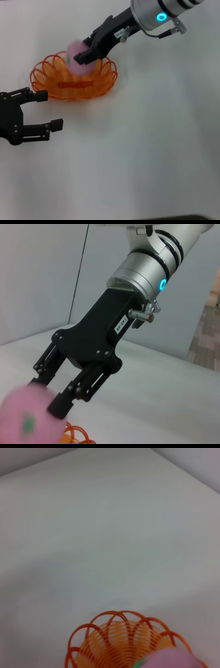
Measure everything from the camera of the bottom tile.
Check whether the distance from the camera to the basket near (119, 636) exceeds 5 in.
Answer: yes
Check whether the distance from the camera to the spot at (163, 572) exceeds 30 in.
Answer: no
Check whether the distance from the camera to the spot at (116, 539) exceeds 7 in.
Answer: yes
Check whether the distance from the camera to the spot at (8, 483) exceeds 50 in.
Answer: no
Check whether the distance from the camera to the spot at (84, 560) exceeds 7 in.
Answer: yes
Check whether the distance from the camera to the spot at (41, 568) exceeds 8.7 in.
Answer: yes
